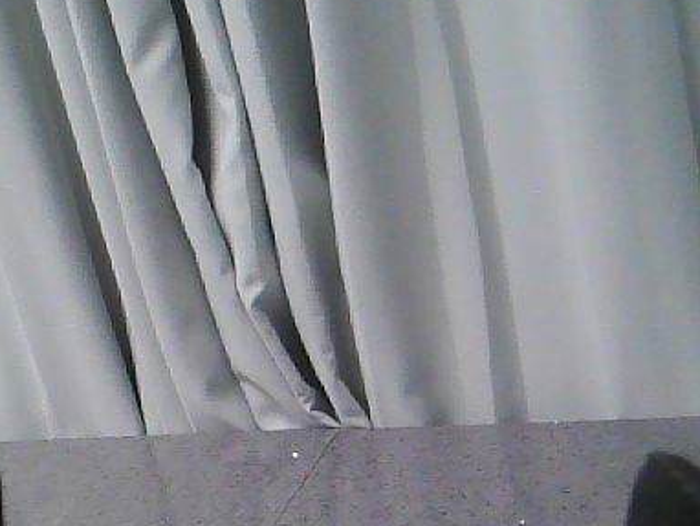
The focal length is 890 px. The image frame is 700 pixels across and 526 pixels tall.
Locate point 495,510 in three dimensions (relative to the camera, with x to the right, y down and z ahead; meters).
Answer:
(0.097, 0.166, 0.603)

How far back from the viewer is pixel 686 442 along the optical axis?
64.5 cm

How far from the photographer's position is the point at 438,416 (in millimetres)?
763

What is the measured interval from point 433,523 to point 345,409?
0.603 ft

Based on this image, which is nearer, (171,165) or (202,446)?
(171,165)

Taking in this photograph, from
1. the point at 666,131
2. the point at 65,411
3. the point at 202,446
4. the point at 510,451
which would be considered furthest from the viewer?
the point at 65,411

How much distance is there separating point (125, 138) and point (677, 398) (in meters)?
0.487

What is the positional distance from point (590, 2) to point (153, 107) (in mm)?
349

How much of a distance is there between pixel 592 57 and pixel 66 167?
0.472 m

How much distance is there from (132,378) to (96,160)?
214 mm

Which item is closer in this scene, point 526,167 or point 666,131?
point 666,131

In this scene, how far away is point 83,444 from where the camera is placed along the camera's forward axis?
0.849m

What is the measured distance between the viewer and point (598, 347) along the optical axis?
2.276 ft

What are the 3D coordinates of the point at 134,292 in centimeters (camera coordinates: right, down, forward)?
(-19.3, 2.6, 80.1)

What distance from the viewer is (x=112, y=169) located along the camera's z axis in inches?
29.95

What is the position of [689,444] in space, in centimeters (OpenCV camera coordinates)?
(23.9, 12.8, 64.0)

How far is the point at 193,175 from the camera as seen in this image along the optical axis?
735mm

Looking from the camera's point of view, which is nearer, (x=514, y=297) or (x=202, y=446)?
(x=514, y=297)

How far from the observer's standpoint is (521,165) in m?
0.690

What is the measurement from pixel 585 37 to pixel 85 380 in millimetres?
542

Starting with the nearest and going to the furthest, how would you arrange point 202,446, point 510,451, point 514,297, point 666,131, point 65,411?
point 666,131, point 510,451, point 514,297, point 202,446, point 65,411

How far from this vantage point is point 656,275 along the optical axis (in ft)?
2.166

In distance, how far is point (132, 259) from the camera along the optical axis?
789mm
